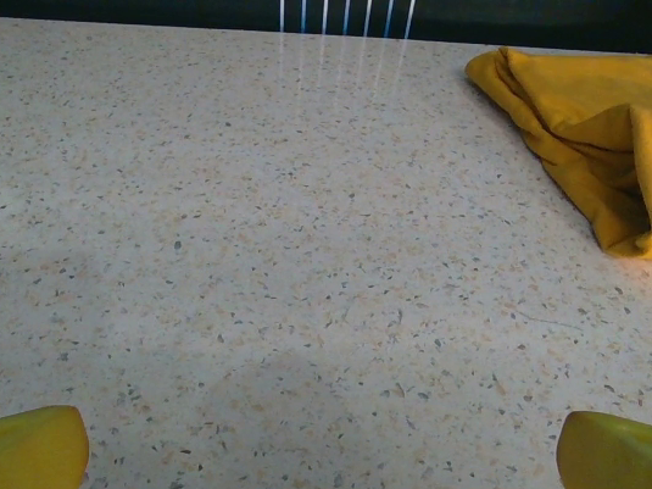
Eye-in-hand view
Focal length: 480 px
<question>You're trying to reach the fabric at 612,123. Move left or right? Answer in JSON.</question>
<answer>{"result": "right"}</answer>
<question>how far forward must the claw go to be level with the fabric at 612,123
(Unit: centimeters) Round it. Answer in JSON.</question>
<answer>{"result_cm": 19}</answer>
